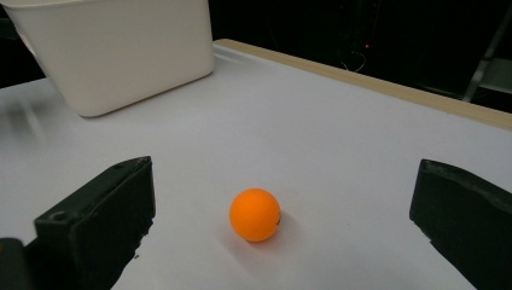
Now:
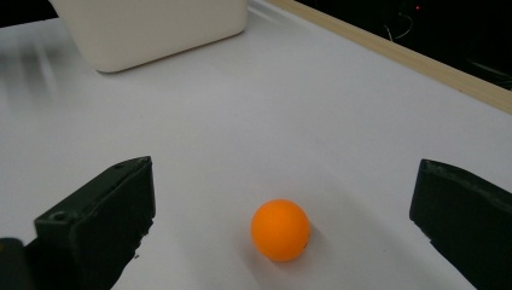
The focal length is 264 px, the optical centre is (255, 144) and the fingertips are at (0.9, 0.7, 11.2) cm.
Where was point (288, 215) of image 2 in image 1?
[260, 199]
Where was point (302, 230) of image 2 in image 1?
[274, 209]
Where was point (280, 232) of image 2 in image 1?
[254, 212]
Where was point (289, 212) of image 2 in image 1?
[261, 196]
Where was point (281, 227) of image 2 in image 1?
[255, 208]
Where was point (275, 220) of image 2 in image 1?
[250, 203]
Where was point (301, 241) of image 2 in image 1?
[273, 217]
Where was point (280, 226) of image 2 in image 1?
[254, 208]
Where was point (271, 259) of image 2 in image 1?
[249, 239]
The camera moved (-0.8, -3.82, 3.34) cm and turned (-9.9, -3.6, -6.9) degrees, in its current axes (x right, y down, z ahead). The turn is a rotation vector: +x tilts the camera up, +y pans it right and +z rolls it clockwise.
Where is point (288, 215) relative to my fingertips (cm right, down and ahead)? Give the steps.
Match in image 1: (260, 199)
Lens distortion: small
Corrected for the turn = (260, 199) rotated by (9.9, 3.6, 6.9) degrees = (273, 154)
Shift in y = 154 - 215 = -61 px
Pixels from centre = 154 - 144 = 10 px
Depth = (focal length * move down - pixels from centre * move ahead) / shift = (264 * (-3.82) - 10 * 3.34) / (-61) = (-1008.48 - 33.4) / (-61) = -1041.88 / (-61) = 17.1 cm
Right of the camera = (x - centre x) * depth / focal length = (288 - 255) * 17.1 / 264 = 2.1 cm
Down from the camera = (y - centre y) * depth / focal length = (215 - 144) * 17.1 / 264 = 4.6 cm
Offset = (right, down, depth) - fingertips = (2.1, 4.6, 17.1) - (0.9, 0.7, 11.2) = (1.2, 3.9, 5.9) cm
Would closing now pinch that exact spot? no
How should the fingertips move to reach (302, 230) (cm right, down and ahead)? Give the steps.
Match in image 1: (274, 209)
Lens distortion: small
Corrected for the turn = (274, 209) rotated by (9.9, 3.6, 6.9) degrees = (285, 165)
Shift in y = 165 - 230 = -65 px
Pixels from centre = 165 - 144 = 21 px
Depth = (focal length * move down - pixels from centre * move ahead) / shift = (264 * (-3.82) - 21 * 3.34) / (-65) = (-1008.48 - 70.14) / (-65) = -1078.62 / (-65) = 16.6 cm
Right of the camera = (x - centre x) * depth / focal length = (302 - 255) * 16.6 / 264 = 3.0 cm
Down from the camera = (y - centre y) * depth / focal length = (230 - 144) * 16.6 / 264 = 5.4 cm
Offset = (right, down, depth) - fingertips = (3.0, 5.4, 16.6) - (0.9, 0.7, 11.2) = (2.1, 4.7, 5.4) cm
Would closing now pinch that exact spot? no
